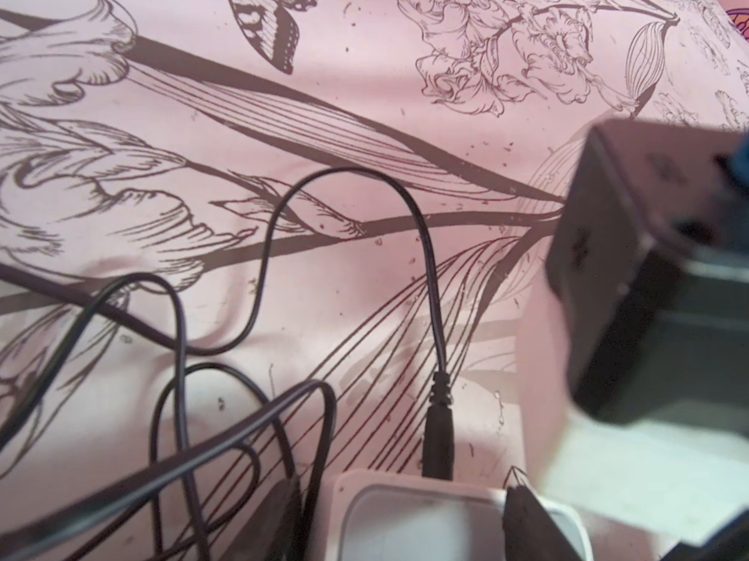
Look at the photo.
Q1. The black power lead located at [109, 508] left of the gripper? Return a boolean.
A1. True

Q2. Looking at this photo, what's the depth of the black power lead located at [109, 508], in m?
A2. 0.087 m

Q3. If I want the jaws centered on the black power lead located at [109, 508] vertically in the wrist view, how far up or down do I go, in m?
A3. Up by 0.008 m

